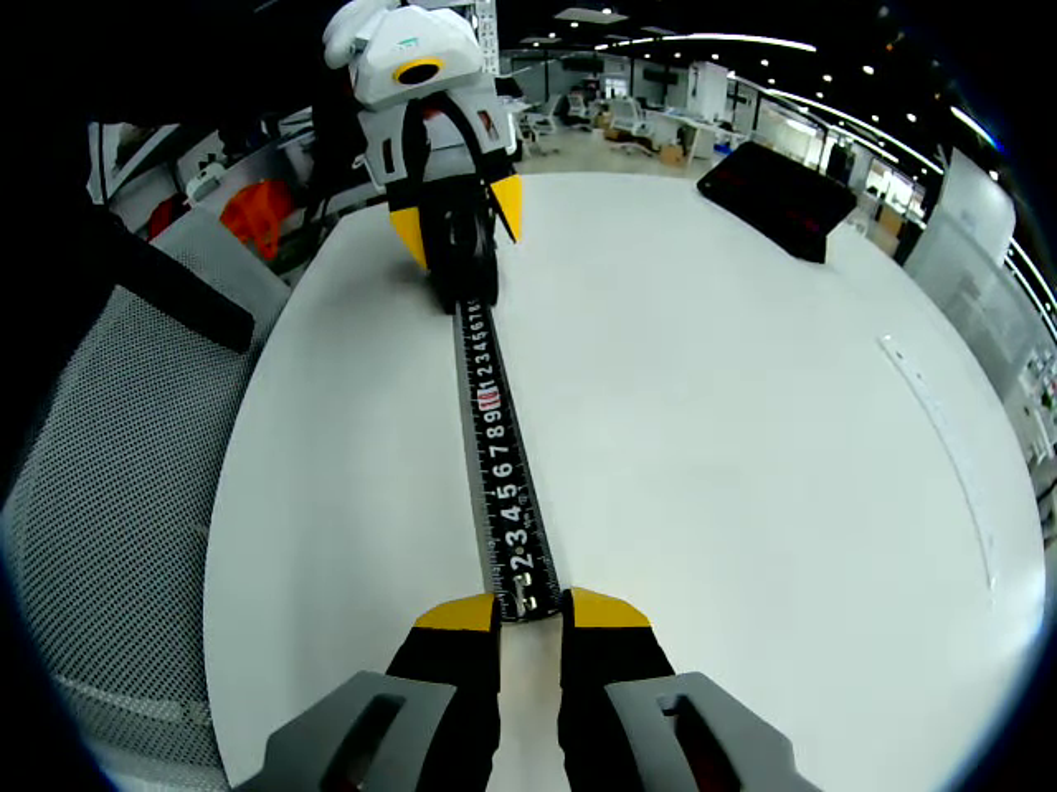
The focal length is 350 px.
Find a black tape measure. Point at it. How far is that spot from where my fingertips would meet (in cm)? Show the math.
Where the fingertips would meet: at (543, 578), depth ≈ 12.5 cm
Black tape measure: at (526, 589), depth ≈ 11.5 cm
Ahead = object depth - fingertip depth = 11.5 - 12.5 = -1.0 cm
Right of the fingertips ≈ -0.7 cm
Down from the fingertips ≈ 0.0 cm
Straight-line distance = √(ahead² + right² + down²) = √((-1.0)² + (-0.7)² + 0.0²) = 1.2 cm
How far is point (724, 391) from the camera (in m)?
0.183
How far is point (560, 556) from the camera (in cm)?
13.6
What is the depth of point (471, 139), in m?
0.181
